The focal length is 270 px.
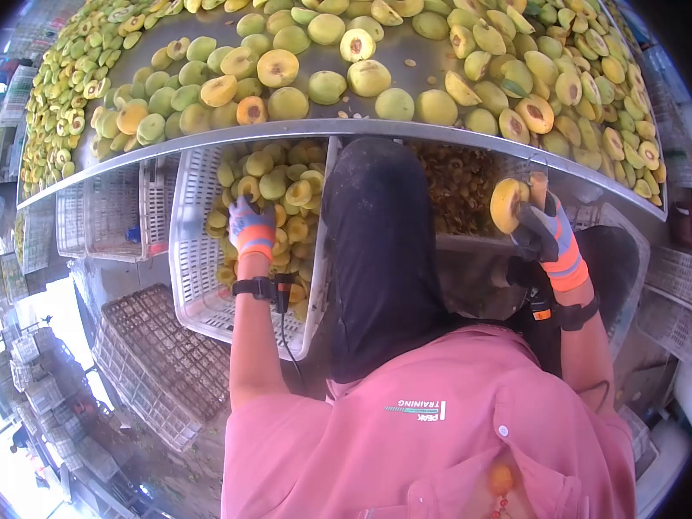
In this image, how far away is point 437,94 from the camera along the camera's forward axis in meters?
0.307

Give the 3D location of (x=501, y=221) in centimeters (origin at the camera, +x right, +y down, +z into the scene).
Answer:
(16.6, -4.2, 24.8)

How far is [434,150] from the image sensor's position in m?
0.684

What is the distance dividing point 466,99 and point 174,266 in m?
0.678

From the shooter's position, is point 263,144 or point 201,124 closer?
point 201,124

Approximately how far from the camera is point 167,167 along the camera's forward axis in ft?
2.138

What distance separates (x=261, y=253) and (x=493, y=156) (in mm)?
701

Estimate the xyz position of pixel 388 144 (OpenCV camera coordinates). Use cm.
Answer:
(5.0, -12.9, 27.7)

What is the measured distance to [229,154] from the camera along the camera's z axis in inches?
24.50

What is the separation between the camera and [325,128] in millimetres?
311

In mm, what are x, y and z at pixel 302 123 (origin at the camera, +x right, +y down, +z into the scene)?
(-53, -177, 310)

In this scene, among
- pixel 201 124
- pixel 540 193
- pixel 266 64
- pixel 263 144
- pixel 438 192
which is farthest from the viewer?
pixel 438 192

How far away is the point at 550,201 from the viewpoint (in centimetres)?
24.6

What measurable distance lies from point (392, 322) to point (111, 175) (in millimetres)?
1086

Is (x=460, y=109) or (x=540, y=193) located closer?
(x=540, y=193)

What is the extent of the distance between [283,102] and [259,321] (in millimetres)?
328

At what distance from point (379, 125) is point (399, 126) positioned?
0.082 feet

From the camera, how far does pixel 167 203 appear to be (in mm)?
664

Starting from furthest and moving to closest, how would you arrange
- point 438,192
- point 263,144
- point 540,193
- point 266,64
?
1. point 438,192
2. point 263,144
3. point 266,64
4. point 540,193

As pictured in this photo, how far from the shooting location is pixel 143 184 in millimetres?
546

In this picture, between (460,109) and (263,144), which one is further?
(263,144)

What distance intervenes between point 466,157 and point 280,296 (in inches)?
25.04

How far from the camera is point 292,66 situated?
0.311m
